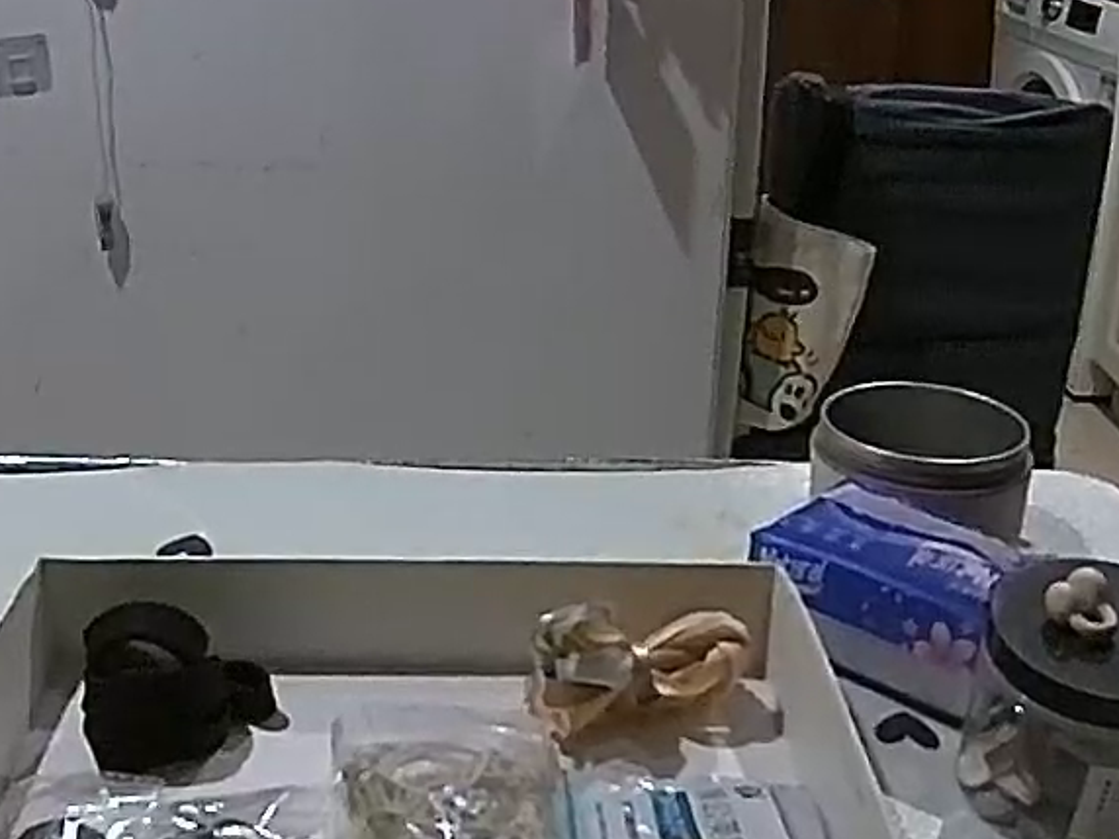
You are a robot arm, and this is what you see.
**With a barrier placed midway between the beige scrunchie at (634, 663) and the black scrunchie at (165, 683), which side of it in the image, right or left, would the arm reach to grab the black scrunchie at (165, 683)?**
left

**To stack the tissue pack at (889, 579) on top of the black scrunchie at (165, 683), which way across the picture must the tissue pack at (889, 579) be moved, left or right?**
left

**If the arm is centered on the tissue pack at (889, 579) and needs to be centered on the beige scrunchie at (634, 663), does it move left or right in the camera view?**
left

